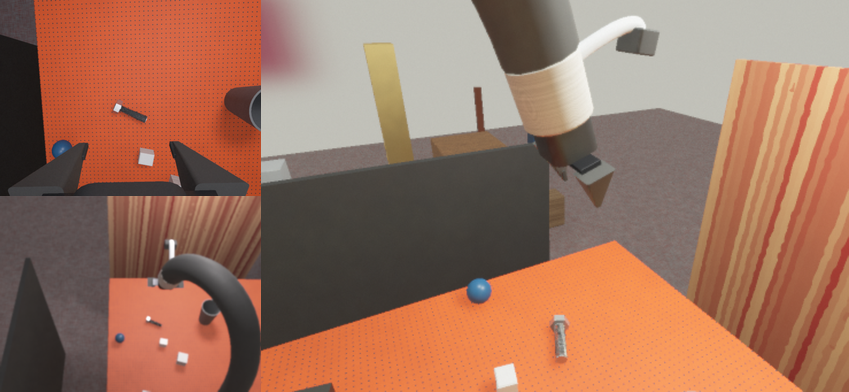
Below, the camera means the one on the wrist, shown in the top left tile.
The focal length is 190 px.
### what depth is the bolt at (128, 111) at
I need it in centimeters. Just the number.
36.4

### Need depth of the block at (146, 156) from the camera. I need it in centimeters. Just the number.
36.3

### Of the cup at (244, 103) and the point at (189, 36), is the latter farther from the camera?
yes

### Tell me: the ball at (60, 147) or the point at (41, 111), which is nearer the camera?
ball at (60, 147)

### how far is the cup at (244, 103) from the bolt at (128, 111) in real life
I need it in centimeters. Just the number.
19.6

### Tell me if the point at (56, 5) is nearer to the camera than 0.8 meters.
yes

